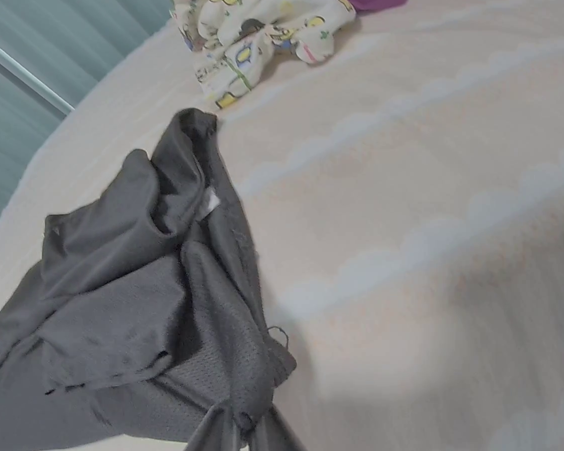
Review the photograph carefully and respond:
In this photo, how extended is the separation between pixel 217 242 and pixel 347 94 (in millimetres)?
122

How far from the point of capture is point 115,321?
0.118 m

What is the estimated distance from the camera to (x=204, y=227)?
13.6 cm

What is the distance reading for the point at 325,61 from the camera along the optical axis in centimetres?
18.9

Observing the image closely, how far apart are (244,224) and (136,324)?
0.250ft

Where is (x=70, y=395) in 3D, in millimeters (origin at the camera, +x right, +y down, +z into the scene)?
(-132, 105, 107)

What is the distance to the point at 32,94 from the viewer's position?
3.387ft

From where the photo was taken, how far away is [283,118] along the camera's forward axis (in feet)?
0.559

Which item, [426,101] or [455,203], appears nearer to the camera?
[455,203]

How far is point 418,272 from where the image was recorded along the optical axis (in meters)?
0.092

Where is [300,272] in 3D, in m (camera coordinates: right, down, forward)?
(0.008, 0.020, 0.110)

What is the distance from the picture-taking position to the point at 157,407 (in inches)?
3.49

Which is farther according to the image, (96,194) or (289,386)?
(96,194)

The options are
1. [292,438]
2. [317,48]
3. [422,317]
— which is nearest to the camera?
[292,438]

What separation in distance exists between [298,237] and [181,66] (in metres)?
0.372

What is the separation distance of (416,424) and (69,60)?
180.6 centimetres

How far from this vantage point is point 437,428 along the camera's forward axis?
0.202 ft

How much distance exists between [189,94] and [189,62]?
0.415 ft

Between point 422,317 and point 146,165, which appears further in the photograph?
point 146,165

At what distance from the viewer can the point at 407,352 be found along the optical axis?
78 mm

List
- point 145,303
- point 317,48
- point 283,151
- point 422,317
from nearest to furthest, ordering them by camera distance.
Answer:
1. point 422,317
2. point 145,303
3. point 283,151
4. point 317,48

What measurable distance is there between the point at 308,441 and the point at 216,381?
0.043 metres

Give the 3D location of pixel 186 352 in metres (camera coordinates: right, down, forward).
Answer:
(-0.041, 0.056, 0.100)
